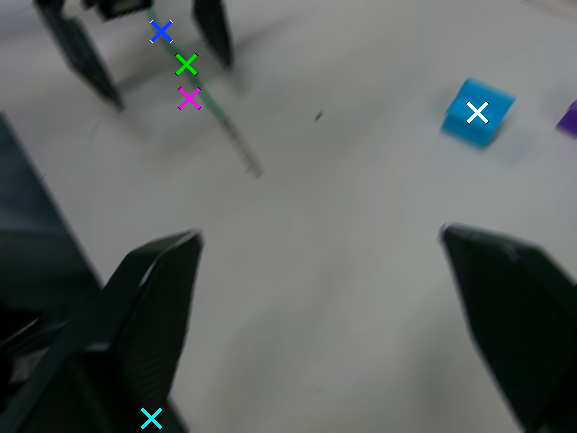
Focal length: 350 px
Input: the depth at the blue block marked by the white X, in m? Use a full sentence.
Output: The blue block marked by the white X lies at roughly 0.215 m from the camera.
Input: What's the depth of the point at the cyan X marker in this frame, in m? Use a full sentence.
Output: The distance between the camera and the point at the cyan X marker comes out to 0.065 m.
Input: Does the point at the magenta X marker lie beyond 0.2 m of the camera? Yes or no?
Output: yes
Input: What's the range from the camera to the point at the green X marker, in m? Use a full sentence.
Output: The point at the green X marker lies at roughly 0.275 m from the camera.
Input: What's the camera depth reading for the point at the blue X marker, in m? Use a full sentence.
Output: The distance from the camera to the point at the blue X marker is 0.300 m.
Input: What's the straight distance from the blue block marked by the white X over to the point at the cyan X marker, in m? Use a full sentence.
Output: A string stretched from the blue block marked by the white X to the point at the cyan X marker would measure 0.229 m.
